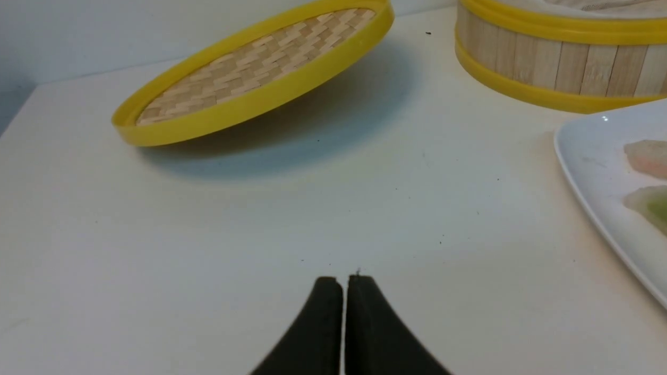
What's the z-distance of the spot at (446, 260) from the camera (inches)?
Approximately 11.4 in.

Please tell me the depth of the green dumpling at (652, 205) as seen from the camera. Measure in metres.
Looks like 0.285 m.

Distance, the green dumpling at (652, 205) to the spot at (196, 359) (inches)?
Estimated: 11.0 in.

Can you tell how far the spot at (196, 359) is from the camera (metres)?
Maybe 0.263 m.

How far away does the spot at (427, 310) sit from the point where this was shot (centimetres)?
Depth: 26.7 cm.

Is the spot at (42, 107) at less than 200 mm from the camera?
no

